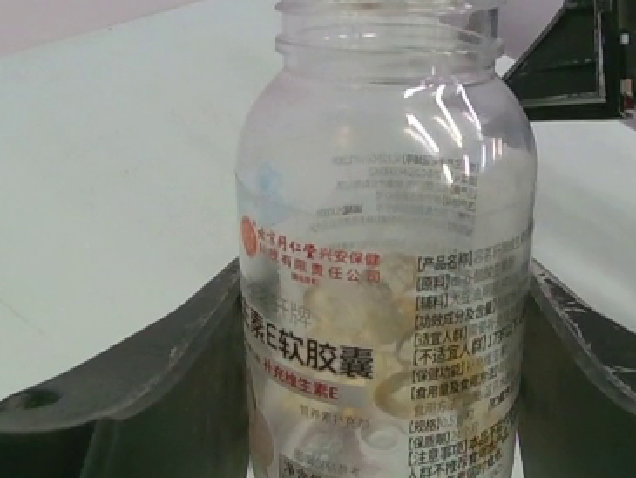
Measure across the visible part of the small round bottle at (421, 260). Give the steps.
Real size ≈ 4.7 cm
Edges: (241, 260), (528, 260)
Size in pixels = 528 − 241 = 287 px
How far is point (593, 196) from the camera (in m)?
0.72
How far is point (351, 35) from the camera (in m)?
0.10
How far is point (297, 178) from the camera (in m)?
0.10
